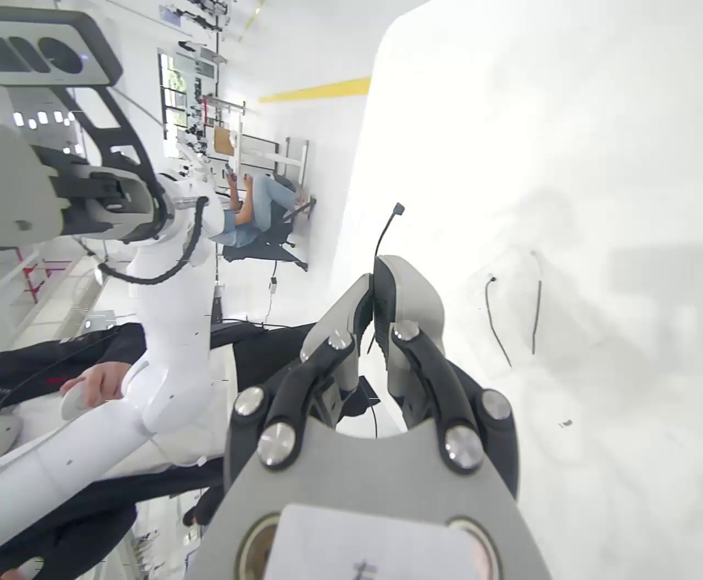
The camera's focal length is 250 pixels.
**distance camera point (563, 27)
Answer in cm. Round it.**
22 cm

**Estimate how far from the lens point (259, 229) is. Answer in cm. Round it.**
225 cm

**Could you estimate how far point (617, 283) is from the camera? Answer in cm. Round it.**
18 cm

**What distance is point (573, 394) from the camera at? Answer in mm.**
206 mm

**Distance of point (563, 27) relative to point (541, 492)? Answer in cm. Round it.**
42 cm

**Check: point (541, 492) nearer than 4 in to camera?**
no

